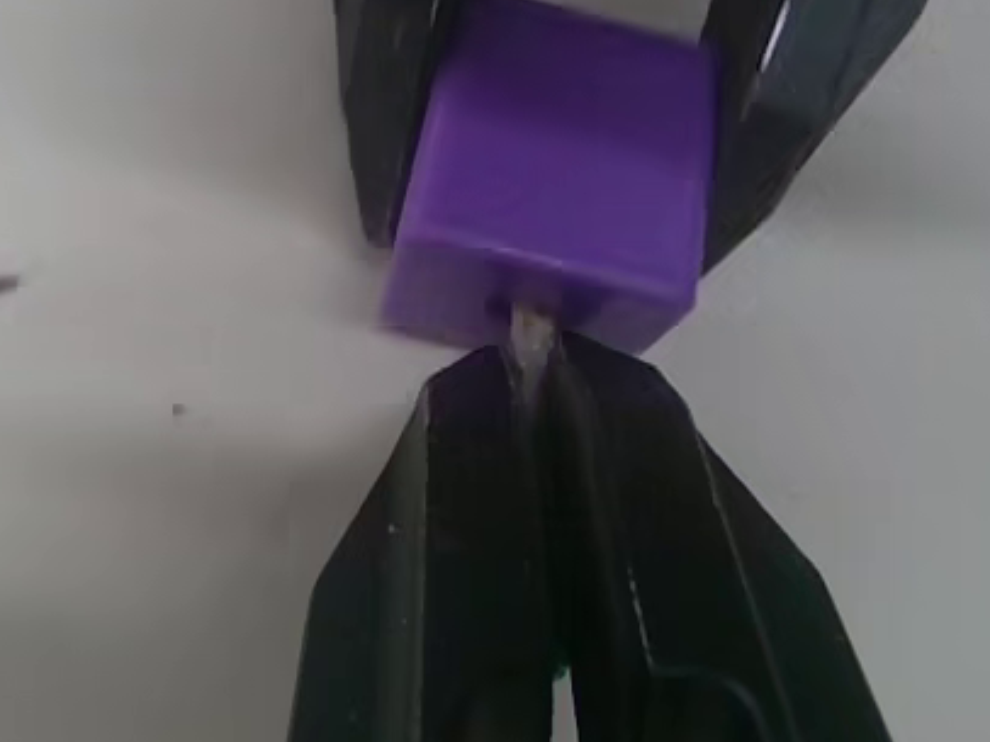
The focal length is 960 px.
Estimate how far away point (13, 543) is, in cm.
9.9
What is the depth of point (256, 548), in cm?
10.1
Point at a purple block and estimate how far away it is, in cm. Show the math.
Location: (560, 166)
Opposite edges: (417, 154), (705, 225)
Apparent size = √((705 - 417)² + (225 - 154)²) = 297 px
Actual size ≈ 2.9 cm
Depth = focal length · actual size / apparent size = 960 · 2.9 / 297 = 9.4 cm
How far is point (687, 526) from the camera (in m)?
0.066
